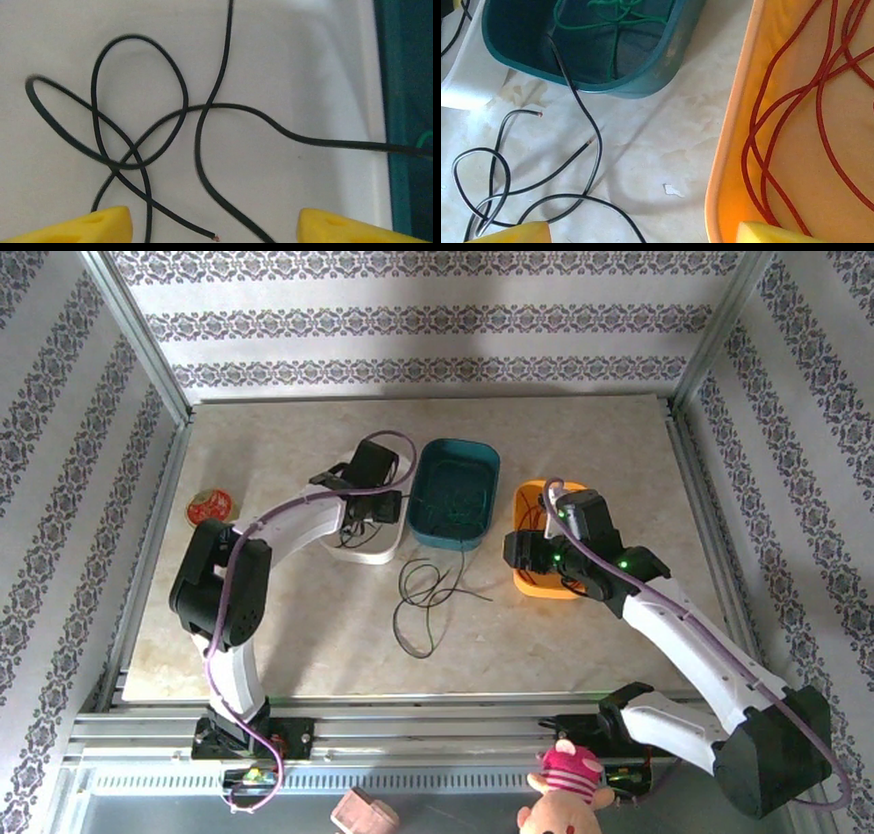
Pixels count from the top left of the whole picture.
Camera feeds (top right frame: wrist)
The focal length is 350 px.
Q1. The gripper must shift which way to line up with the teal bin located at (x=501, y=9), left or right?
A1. left

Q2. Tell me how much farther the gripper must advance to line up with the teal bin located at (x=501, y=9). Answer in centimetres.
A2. about 21.7 cm

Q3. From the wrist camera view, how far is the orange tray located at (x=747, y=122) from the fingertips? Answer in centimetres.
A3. about 12.8 cm

